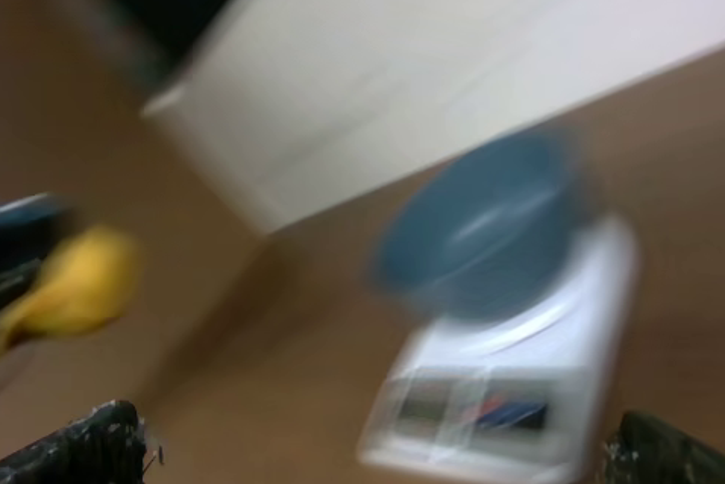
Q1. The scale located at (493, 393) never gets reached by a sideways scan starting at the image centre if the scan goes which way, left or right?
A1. left

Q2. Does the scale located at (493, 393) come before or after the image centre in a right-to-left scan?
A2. before

